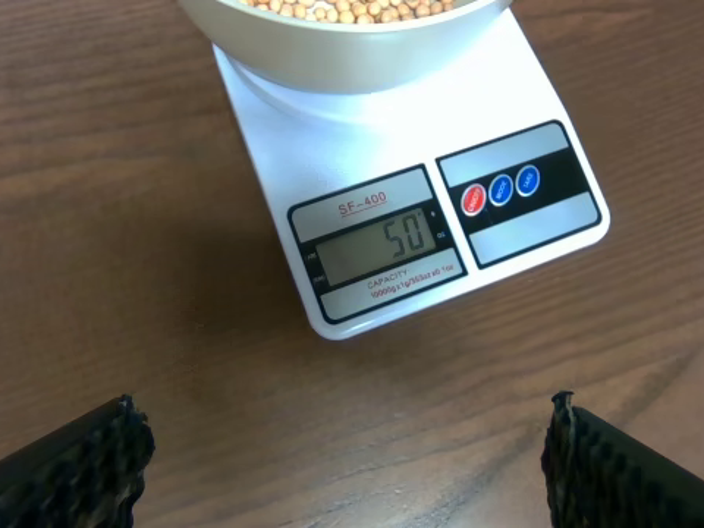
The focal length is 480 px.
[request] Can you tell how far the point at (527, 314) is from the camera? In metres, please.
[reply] Around 0.228 metres
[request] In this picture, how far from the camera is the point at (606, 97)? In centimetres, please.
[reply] Around 26.2 centimetres
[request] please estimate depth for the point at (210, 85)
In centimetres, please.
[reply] Around 24.9 centimetres
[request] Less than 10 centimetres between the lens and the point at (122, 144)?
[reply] No
